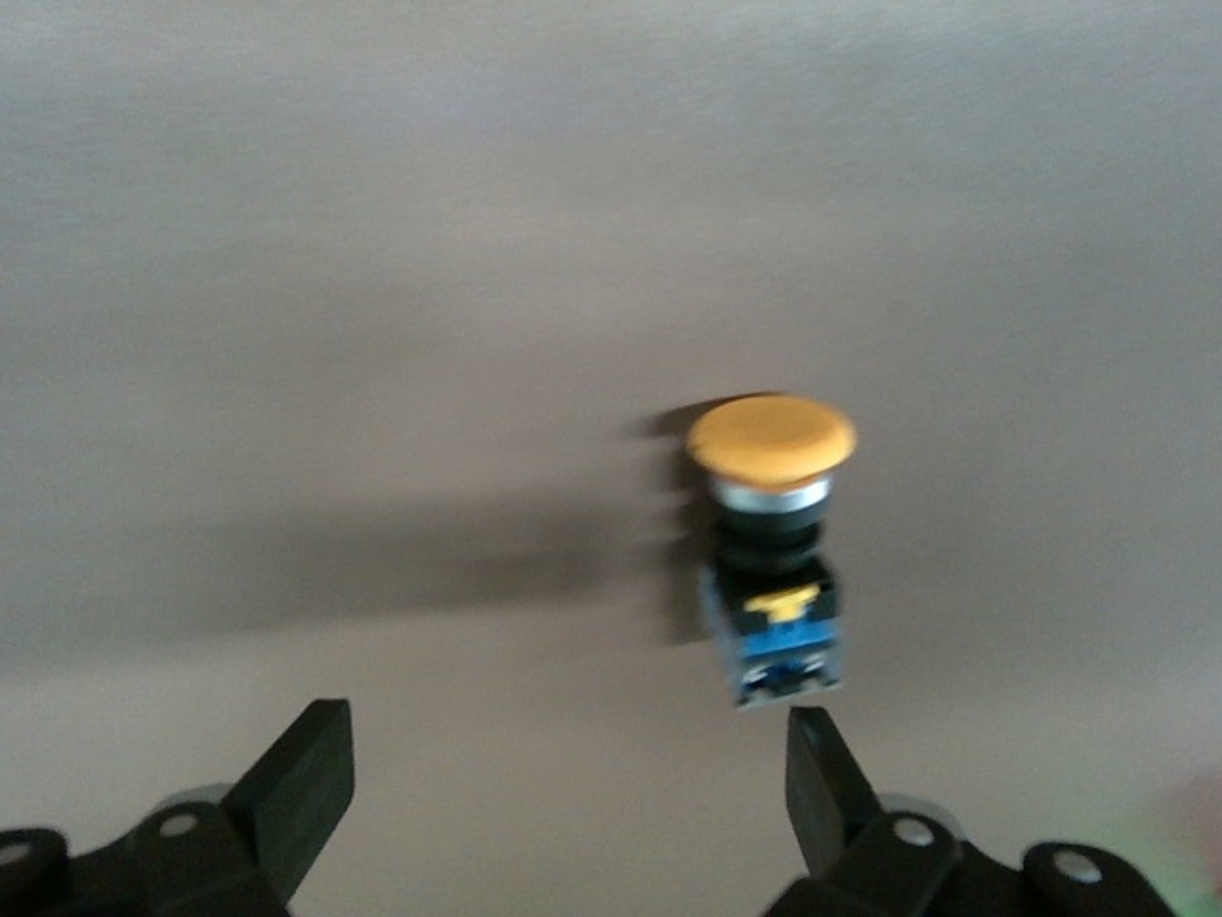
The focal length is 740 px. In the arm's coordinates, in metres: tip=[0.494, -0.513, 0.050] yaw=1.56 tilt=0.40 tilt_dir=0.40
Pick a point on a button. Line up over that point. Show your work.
Button: at (770, 545)
Going straight down, the gripper lands at: (546, 592)
Error right in the image ≈ 0.056 m
Error up in the image ≈ 0.027 m
Image right, in the arm's axes = (cos(yaw), sin(yaw)) = (cos(1.56), sin(1.56)) = (0.011, 1.000)
Image up, in the arm's axes = (-sin(yaw), cos(yaw)) = (-1.000, 0.011)
Move = error right · image right + error up · image up = 0.056 · (0.011, 1.000) + 0.027 · (-1.000, 0.011) = (-0.026, 0.056) m
Target = tip + move = (0.494, -0.513) + (-0.026, 0.056) = (0.468, -0.457) m
Distance to move = √((-0.026)² + 0.056²) = 0.062 m
Lined up already (within 0.02 m)? 0.062 ≥ 0.02, so no
